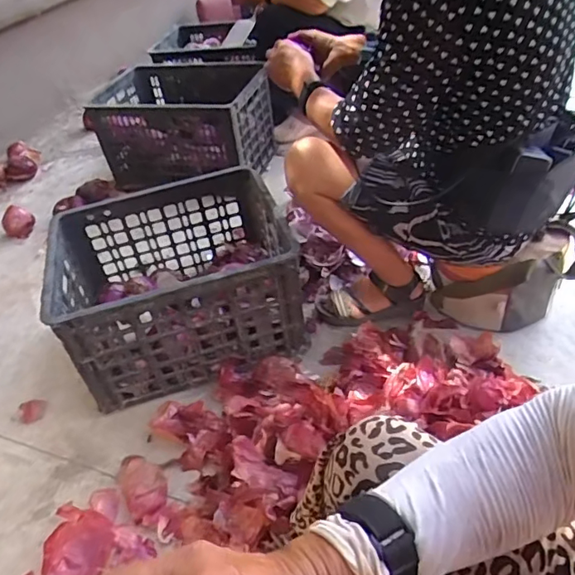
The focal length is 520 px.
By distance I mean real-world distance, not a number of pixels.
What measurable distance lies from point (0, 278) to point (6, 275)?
16mm

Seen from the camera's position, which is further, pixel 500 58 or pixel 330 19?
pixel 330 19

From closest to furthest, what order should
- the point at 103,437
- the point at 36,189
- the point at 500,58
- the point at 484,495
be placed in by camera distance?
the point at 484,495 → the point at 500,58 → the point at 103,437 → the point at 36,189

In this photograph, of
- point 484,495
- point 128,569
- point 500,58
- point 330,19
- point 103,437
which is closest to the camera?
point 128,569

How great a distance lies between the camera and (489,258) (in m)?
0.906

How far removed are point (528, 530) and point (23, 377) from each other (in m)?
1.017

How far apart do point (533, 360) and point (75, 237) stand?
3.070ft

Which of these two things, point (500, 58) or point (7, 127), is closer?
point (500, 58)

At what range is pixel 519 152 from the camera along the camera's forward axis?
0.778m

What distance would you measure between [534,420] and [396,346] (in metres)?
0.677

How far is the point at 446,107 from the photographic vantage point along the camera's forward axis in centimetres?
77.3

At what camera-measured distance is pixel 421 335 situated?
1.035m

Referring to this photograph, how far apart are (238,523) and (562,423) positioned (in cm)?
55.0

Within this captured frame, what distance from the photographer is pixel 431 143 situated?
0.820 metres

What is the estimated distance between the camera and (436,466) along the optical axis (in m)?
0.346

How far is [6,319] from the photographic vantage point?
4.001 feet

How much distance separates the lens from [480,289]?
3.204ft

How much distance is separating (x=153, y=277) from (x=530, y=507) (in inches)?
37.46

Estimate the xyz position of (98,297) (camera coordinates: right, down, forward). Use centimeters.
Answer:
(-41.2, 2.3, 113.7)

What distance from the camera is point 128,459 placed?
0.911 m

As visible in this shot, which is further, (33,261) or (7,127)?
(7,127)

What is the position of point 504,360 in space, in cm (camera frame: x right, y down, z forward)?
(40.2, 13.6, 96.8)

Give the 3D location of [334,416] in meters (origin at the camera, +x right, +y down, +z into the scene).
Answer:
(0.075, 0.207, 0.842)
